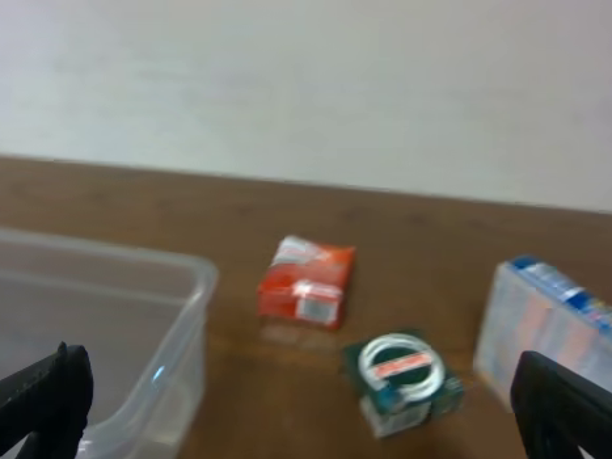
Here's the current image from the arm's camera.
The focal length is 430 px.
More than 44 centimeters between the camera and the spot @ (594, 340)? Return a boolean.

False

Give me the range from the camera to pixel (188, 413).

Depth: 27.6 centimeters.

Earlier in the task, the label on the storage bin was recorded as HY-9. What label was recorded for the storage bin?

HY-9

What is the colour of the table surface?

The table surface is brown.

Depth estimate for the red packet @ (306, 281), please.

Maybe 36.0 centimeters.

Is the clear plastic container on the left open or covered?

Open

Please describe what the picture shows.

The picture shows a tabletop with a clear plastic container and several small packaged items, viewed between two black gripper fingers.

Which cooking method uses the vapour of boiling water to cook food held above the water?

Steaming

